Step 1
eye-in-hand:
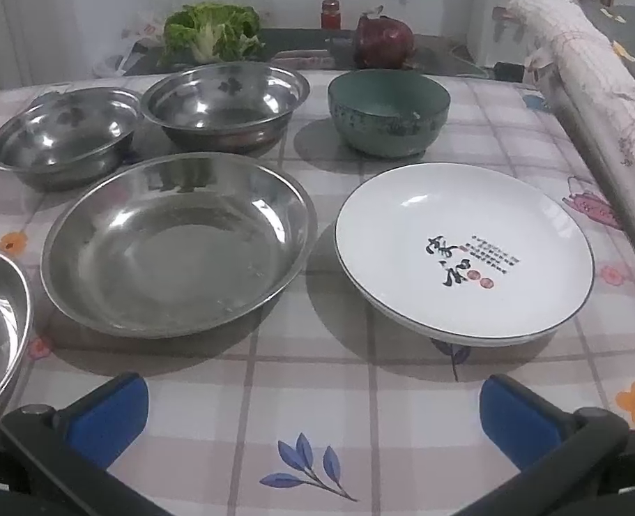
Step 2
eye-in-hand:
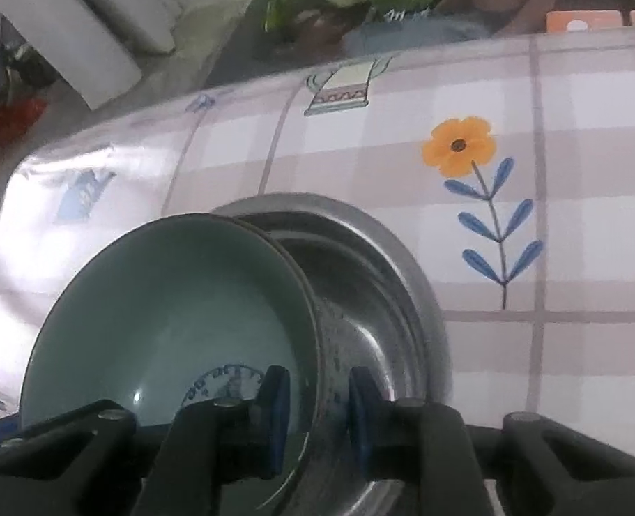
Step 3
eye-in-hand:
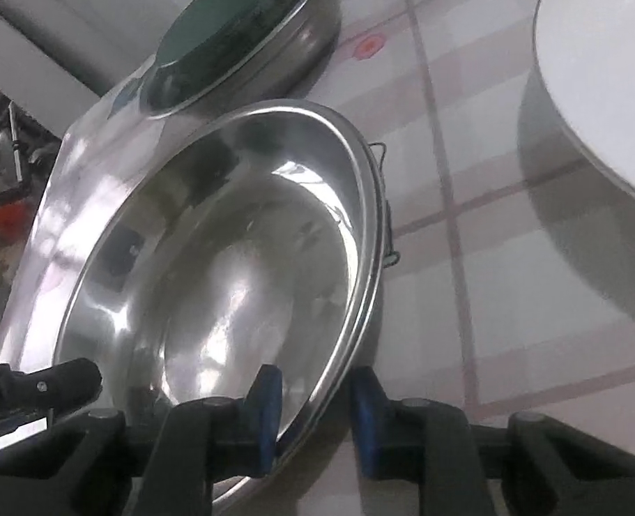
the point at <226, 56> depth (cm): 28.0
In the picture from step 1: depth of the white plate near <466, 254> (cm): 38.0
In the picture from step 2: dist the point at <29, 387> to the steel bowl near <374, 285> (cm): 12.3
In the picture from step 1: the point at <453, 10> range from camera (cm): 203.1
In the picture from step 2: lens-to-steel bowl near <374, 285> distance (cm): 17.0
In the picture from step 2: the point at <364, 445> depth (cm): 9.2
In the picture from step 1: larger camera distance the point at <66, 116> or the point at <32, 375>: point at <66, 116>
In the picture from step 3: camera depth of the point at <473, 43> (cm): 23.0
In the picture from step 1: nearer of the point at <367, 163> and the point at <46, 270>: point at <46, 270>
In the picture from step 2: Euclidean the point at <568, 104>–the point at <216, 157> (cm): 21.2
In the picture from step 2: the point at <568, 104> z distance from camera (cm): 22.6
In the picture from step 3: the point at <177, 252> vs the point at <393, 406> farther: point at <177, 252>
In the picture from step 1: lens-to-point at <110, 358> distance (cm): 31.5
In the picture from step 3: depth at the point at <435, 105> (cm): 22.5
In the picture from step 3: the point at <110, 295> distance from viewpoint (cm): 25.6
